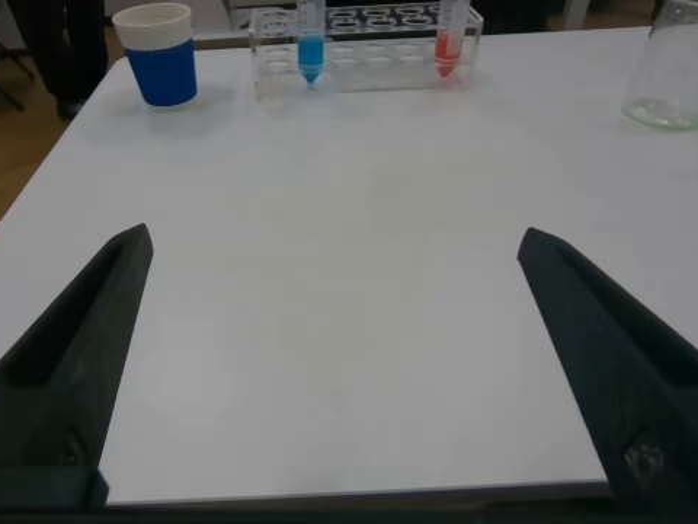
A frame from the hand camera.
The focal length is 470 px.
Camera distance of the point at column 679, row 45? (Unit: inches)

About 16.5 inches.

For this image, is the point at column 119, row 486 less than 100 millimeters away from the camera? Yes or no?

No.

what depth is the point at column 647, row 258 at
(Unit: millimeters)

About 339 millimeters.

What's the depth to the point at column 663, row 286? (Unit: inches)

About 12.6 inches.

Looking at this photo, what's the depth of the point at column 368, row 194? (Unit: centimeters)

About 38.4 centimeters.

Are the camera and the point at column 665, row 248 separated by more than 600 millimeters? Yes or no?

No.

